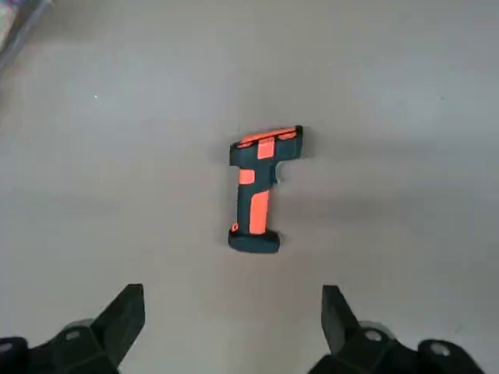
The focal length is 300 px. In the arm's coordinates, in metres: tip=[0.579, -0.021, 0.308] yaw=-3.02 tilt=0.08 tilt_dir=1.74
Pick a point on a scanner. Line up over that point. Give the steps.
Scanner: pixel (257, 187)
Spot straight below the gripper: (247, 187)
Gap right in the image ≈ 0.014 m
Gap up in the image ≈ 0.000 m
Image right, in the arm's axes = (cos(yaw), sin(yaw)) = (cos(-3.02), sin(-3.02)) = (-0.993, -0.121)
Image up, in the arm's axes = (-sin(yaw), cos(yaw)) = (0.121, -0.993)
Move = gap right × image right + gap up × image up = 0.014 × (-0.993, -0.121) + 0.000 × (0.121, -0.993) = (-0.014, -0.002) m
Goal = tip + move = (0.579, -0.021) + (-0.014, -0.002) = (0.565, -0.023) m
Distance to move = √((-0.014)² + (-0.002)²) = 0.014 m
Lined up before the move (within 0.02 m)? 0.014 < 0.02, so yes
